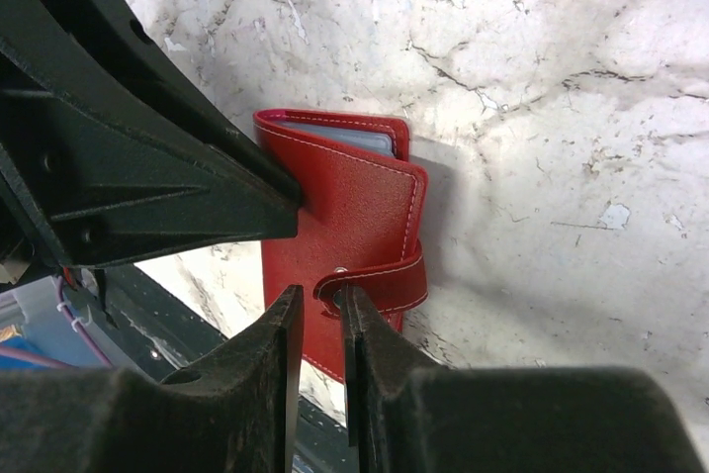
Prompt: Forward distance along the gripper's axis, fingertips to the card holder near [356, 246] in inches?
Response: 0.8 inches

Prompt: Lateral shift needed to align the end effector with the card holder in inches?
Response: Right: 0.5 inches

